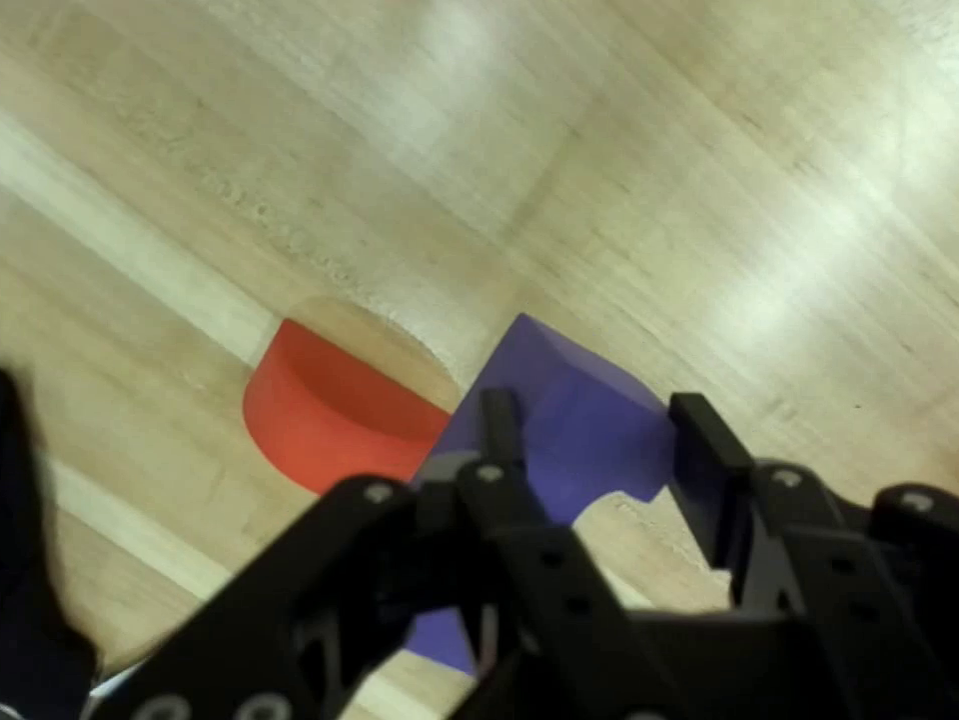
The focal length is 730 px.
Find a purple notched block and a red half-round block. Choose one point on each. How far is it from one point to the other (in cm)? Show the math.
Purple notched block: pixel (558, 449), depth ≈ 16.0 cm
Red half-round block: pixel (324, 415), depth ≈ 25.6 cm
Offset across the image ≈ 7.0 cm
Depth offset = 25.6 - 16.0 = 9.6 cm
Total distance = sqrt(offset across the image^2 + depth offset^2) = sqrt(7.0^2 + 9.6^2) = 11.9 cm
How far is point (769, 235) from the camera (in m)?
0.24
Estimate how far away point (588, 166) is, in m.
0.24
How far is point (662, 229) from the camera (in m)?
0.25
